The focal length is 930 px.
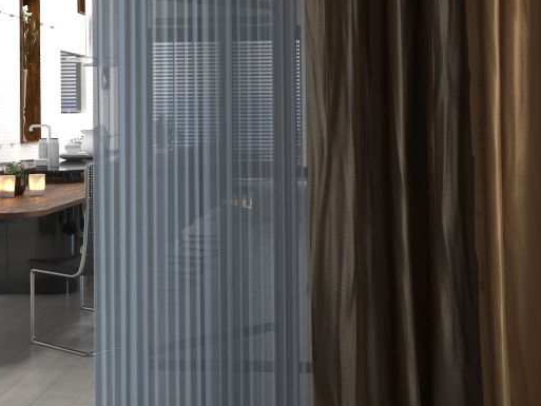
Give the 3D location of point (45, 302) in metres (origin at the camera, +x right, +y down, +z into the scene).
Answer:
(-1.52, 0.67, 6.39)

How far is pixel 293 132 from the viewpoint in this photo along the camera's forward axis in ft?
7.33

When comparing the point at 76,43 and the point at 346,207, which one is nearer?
the point at 346,207

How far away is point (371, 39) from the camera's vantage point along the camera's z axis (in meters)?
2.14

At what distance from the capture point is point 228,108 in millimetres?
2244

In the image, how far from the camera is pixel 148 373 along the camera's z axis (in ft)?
7.63

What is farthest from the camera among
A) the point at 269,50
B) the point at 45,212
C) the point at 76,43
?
the point at 76,43

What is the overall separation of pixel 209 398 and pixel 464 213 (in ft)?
2.47

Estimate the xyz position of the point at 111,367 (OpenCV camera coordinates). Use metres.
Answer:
(-0.39, 0.40, 2.33)

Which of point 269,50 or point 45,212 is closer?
point 269,50

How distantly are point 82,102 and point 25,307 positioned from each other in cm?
742

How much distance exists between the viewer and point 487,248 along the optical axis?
2129mm

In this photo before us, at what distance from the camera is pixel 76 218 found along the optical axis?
6525 mm

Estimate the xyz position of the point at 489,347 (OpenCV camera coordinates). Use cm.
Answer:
(50, 33, 218)

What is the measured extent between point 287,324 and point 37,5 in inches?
378

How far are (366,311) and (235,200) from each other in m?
0.41

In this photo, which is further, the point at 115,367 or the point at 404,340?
the point at 115,367

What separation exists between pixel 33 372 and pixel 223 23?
2.92 m

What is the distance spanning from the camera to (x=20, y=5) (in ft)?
34.3

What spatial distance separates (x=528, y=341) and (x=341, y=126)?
0.65 m

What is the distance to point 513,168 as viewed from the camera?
216 centimetres

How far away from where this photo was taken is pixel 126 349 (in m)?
2.33

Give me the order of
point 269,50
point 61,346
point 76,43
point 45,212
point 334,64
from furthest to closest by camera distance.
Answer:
point 76,43 > point 61,346 > point 45,212 > point 269,50 > point 334,64
